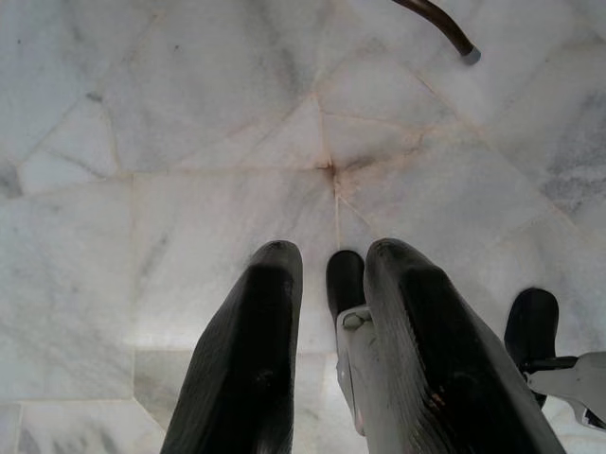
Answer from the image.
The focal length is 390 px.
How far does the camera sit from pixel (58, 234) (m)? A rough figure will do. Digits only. 0.69
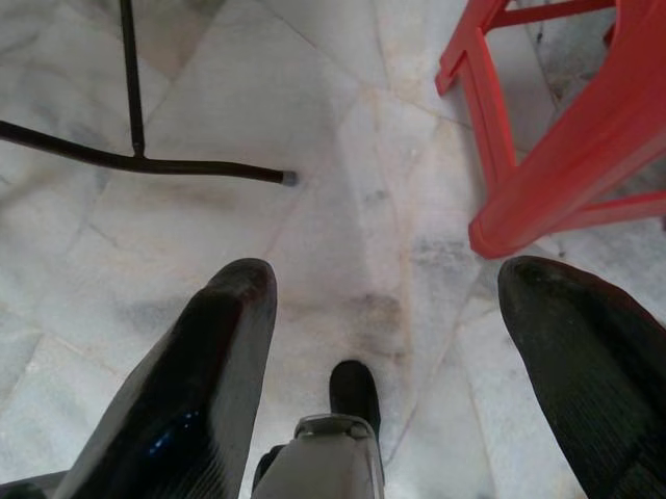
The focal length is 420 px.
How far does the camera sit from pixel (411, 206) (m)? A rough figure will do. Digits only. 0.66
